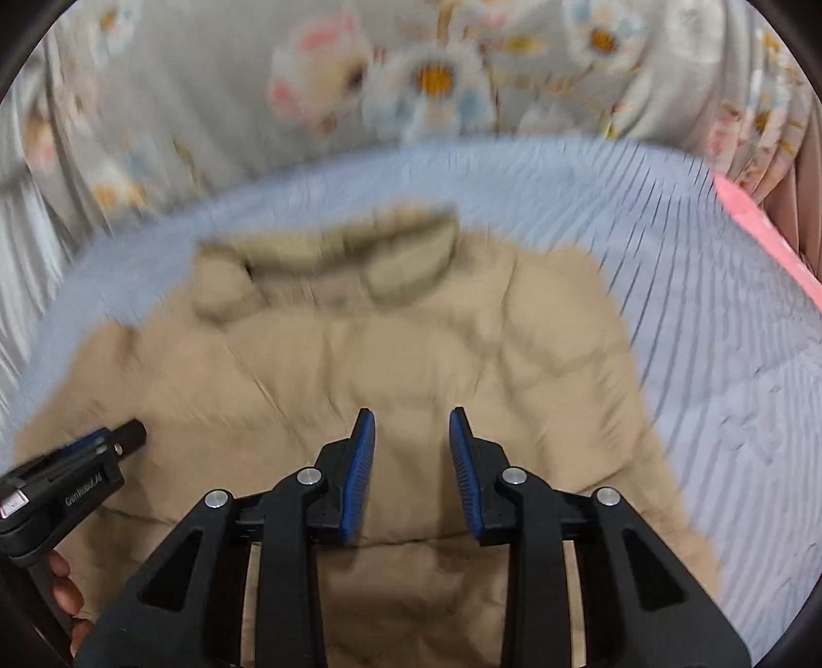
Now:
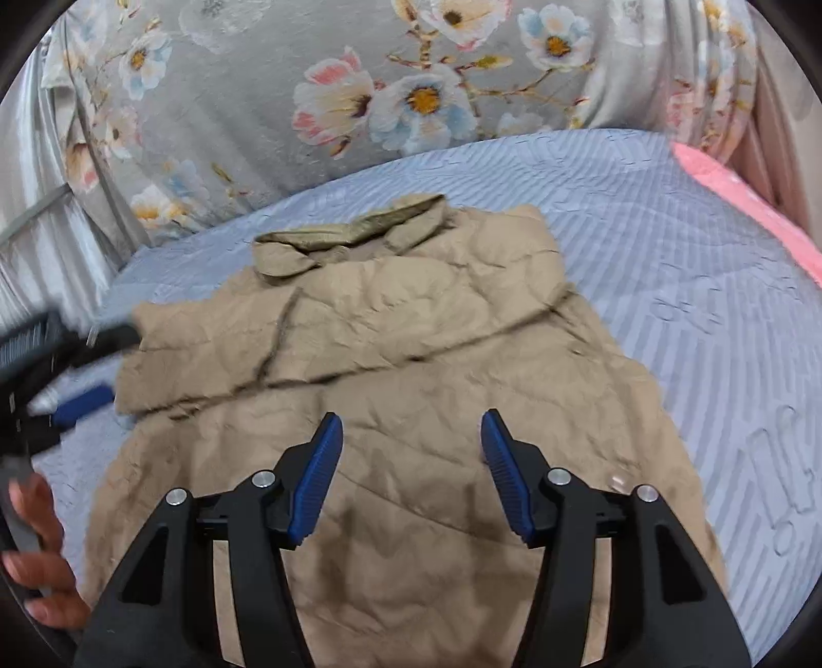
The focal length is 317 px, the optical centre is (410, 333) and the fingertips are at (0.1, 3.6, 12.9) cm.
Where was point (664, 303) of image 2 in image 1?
[729, 419]
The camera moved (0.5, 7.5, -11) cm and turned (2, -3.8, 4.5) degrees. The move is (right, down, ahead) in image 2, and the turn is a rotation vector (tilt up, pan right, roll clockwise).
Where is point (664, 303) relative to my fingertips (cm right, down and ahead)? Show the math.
Same point in image 1: (729, 419)
Lens distortion: too large to triangulate
Estimated depth ~ 22.0 cm
Right of the camera ~ 23.2 cm
Down from the camera ~ -2.7 cm
From the fingertips = (right, down, depth) - fingertips = (23.2, -2.7, 22.0) - (0.1, 3.6, 12.9) = (23.1, -6.3, 9.1) cm
Would closing now pinch that exact spot? no
